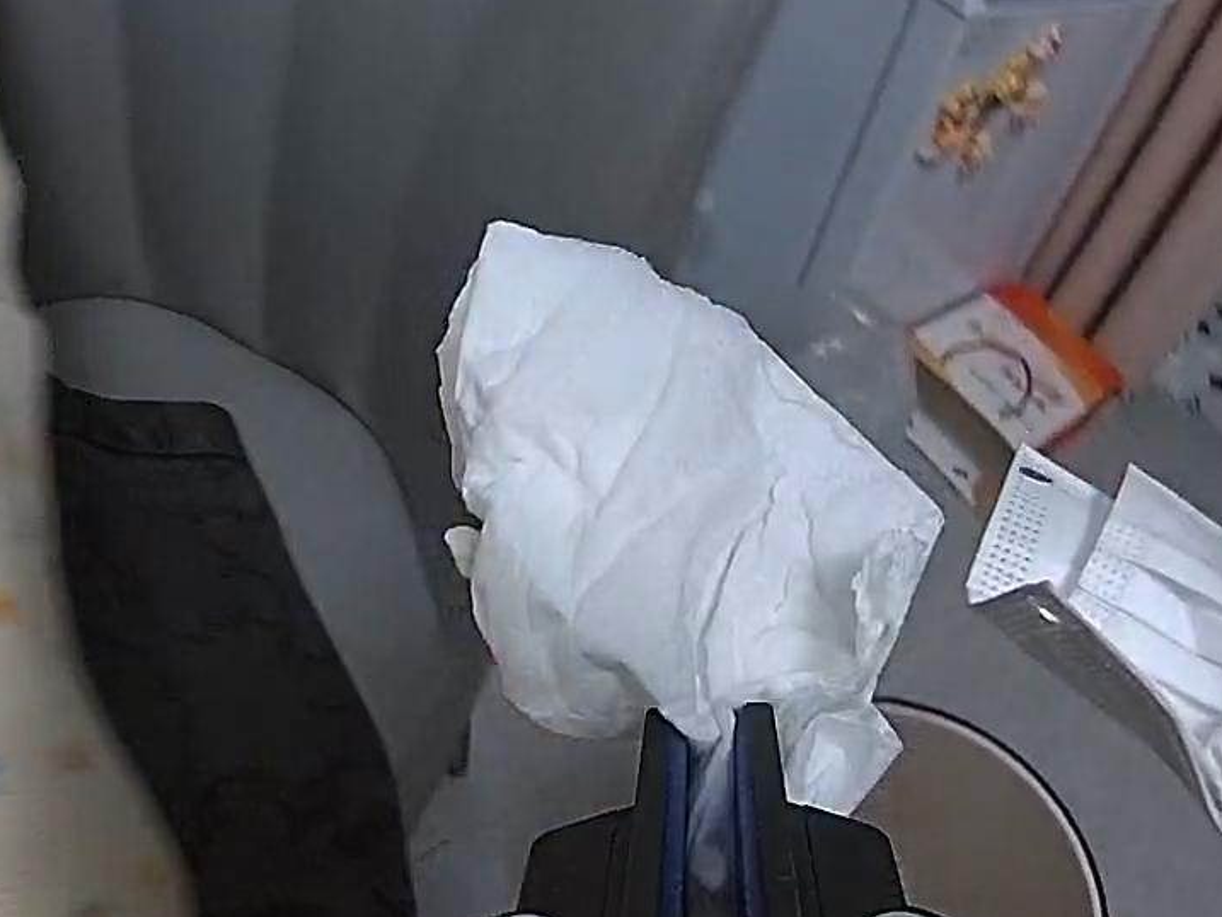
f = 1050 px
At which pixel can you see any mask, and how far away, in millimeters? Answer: (1144, 611), 208mm
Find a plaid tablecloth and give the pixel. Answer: I don't see any plaid tablecloth in this image.
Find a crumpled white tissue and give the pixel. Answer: (667, 525)
